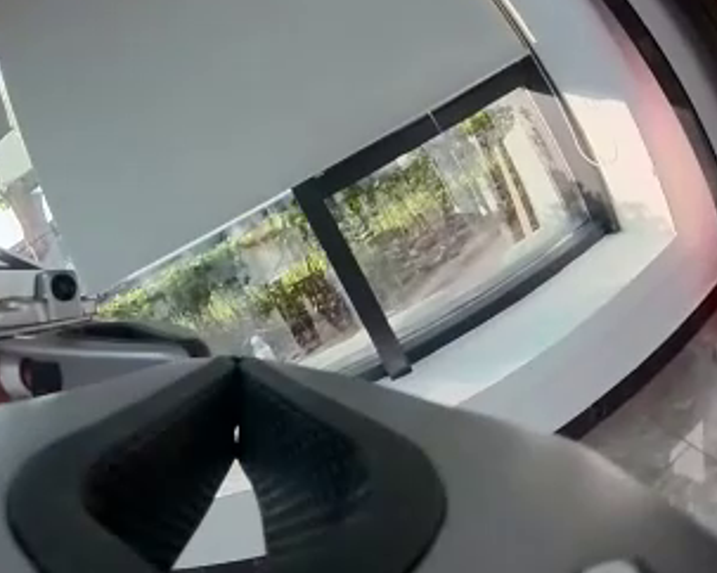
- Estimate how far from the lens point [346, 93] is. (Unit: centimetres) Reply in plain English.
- The depth is 96.8 centimetres.
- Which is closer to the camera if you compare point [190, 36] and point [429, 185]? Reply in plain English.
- Point [190, 36], it seems.
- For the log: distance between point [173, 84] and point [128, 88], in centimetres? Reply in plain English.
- They're about 15.7 centimetres apart.
